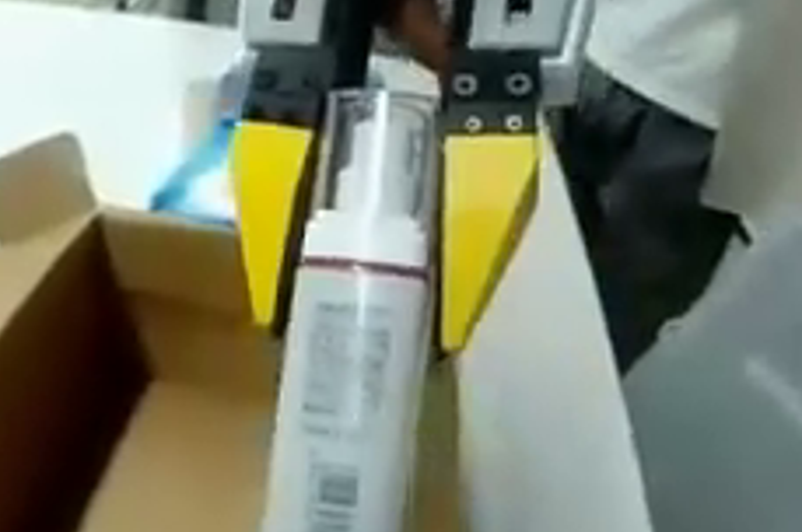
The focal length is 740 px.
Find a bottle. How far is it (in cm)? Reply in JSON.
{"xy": [355, 351], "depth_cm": 14.7}
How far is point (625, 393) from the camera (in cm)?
41.1
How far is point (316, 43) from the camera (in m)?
0.176
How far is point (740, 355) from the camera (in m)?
0.345
